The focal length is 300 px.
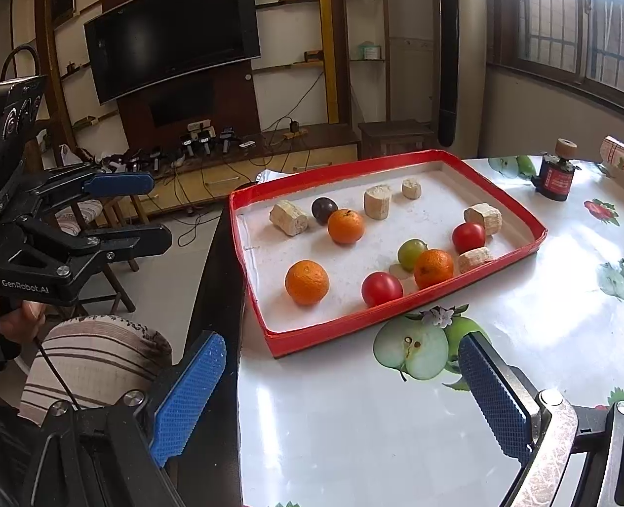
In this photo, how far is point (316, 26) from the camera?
64.28 inches

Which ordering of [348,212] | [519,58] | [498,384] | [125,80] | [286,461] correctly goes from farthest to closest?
[125,80]
[519,58]
[348,212]
[286,461]
[498,384]

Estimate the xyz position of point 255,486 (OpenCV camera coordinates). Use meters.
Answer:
(-0.038, 0.141, 0.143)

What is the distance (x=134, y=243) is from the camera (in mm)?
149

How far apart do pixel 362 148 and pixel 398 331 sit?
1.658m

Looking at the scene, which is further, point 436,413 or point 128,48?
point 128,48

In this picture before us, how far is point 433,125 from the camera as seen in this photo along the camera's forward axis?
1879mm

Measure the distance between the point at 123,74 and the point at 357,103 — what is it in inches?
68.72

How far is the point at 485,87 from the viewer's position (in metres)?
1.674

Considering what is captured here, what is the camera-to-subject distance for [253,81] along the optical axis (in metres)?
1.869

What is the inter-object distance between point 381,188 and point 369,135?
1333 mm

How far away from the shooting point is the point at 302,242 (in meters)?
0.306

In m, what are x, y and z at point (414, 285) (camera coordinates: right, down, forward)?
(0.089, 0.028, 0.254)

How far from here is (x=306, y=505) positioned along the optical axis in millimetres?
133

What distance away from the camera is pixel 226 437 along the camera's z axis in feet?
0.522

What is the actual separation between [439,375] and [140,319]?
1.445 metres

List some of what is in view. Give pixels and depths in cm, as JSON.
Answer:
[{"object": "wall-mounted television", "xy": [175, 31], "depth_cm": 146.2}]
